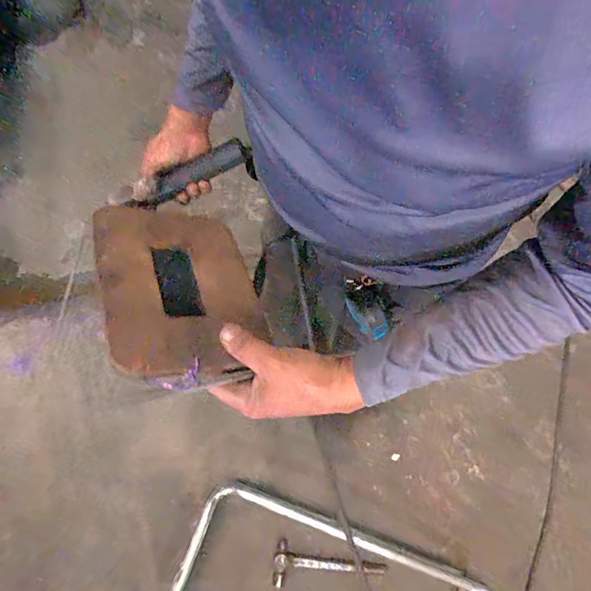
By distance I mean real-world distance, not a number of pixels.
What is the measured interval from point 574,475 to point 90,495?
1.50m

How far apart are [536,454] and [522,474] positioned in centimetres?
8.6

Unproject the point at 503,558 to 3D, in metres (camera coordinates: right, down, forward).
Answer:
(0.620, 0.784, 1.184)

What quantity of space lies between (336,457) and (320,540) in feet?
0.77

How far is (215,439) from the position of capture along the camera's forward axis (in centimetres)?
123.7

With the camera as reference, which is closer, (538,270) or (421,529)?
(538,270)

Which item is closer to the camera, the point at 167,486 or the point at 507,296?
the point at 507,296

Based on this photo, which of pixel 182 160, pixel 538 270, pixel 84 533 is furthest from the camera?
pixel 84 533

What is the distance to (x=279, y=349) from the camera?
371mm

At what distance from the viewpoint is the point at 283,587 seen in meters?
1.11

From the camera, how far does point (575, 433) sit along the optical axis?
4.463ft

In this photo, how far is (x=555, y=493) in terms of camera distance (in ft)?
4.17

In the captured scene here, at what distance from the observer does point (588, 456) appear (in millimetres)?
1338

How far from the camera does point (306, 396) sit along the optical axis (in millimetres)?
363

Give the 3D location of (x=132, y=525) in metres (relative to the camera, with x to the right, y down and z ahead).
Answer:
(-0.479, 0.678, 1.174)

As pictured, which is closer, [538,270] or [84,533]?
[538,270]

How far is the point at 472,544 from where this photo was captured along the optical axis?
1201 millimetres

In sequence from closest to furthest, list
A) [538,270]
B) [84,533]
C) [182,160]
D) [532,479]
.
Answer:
[538,270]
[182,160]
[84,533]
[532,479]

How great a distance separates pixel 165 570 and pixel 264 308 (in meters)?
1.17

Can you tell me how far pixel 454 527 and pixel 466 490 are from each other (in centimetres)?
11.8

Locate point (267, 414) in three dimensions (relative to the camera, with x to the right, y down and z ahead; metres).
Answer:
(-0.026, 0.111, 0.370)

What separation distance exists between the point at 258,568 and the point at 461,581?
1.813 ft

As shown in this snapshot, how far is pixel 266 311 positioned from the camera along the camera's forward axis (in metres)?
0.46
